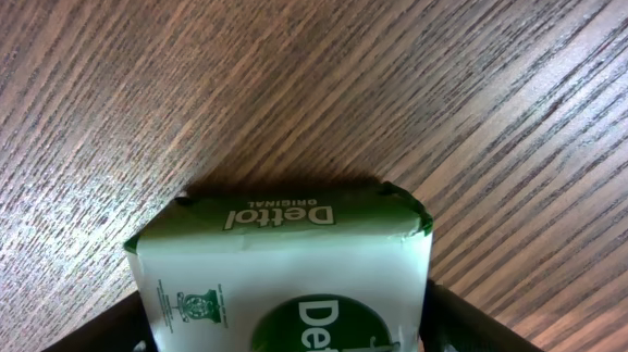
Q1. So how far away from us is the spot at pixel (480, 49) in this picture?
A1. 2.9 inches

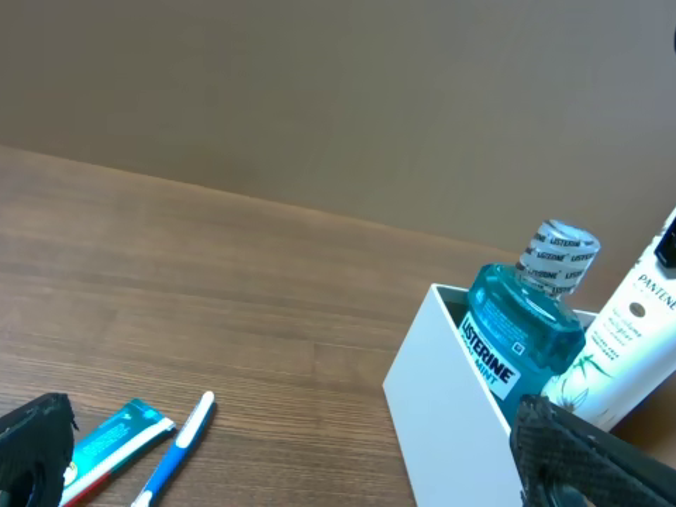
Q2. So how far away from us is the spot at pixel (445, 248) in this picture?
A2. 25.2 inches

